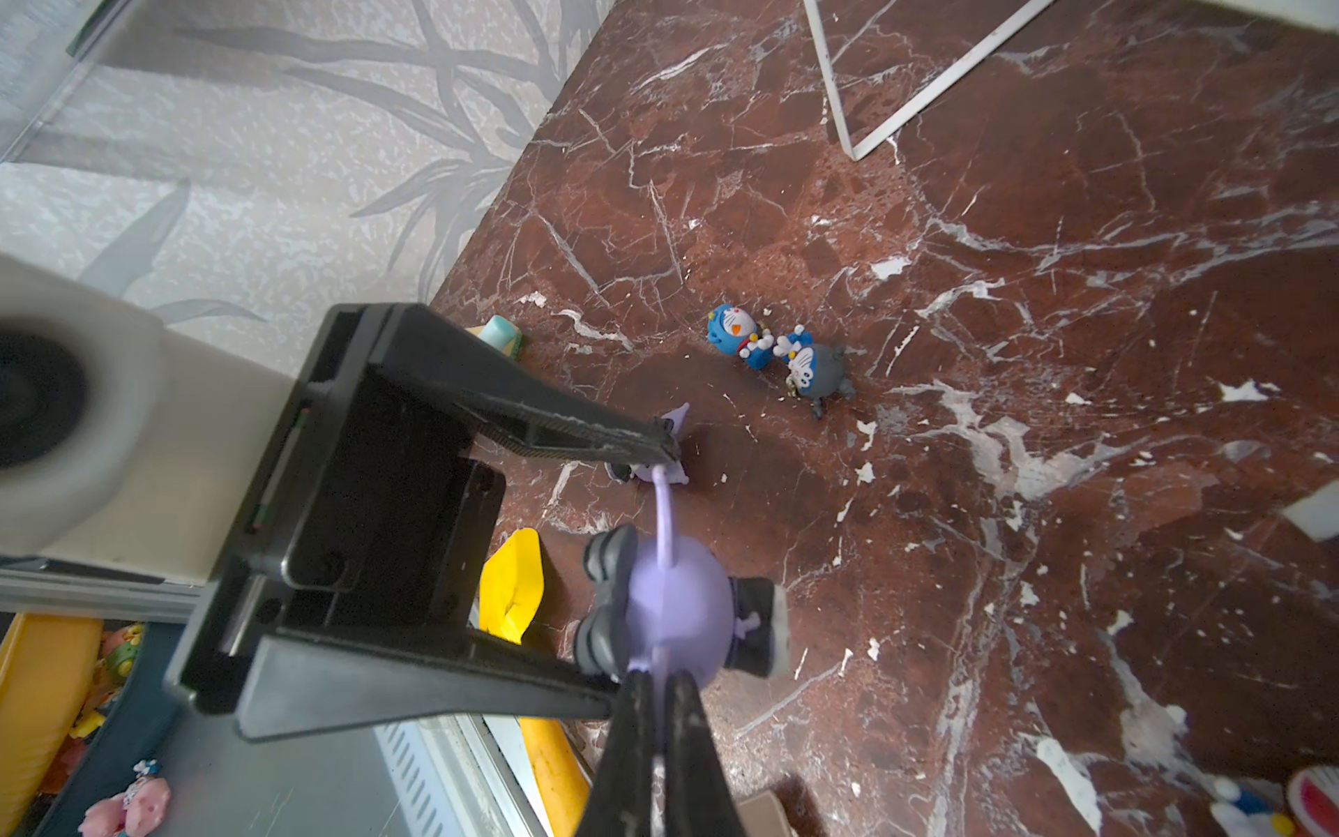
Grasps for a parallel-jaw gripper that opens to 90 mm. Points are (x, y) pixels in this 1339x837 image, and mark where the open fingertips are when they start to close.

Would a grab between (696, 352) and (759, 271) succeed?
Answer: No

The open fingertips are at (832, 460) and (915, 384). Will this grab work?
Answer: No

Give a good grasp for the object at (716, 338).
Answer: [[764, 387], [812, 323]]

